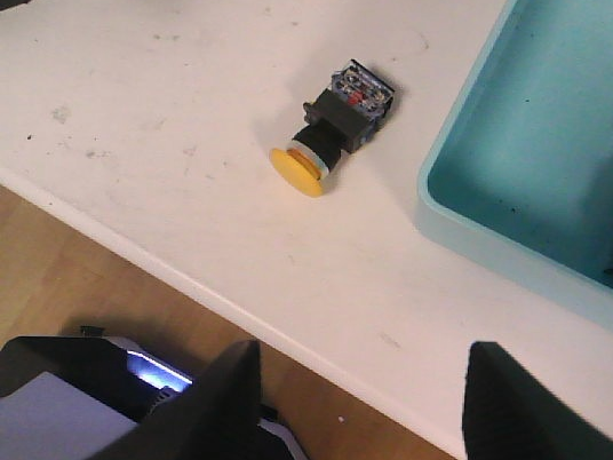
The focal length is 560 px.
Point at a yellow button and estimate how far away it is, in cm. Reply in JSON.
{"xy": [295, 171], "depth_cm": 31.2}
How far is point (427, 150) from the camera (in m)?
0.346
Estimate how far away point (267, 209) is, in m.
0.338
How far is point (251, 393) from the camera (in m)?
0.105
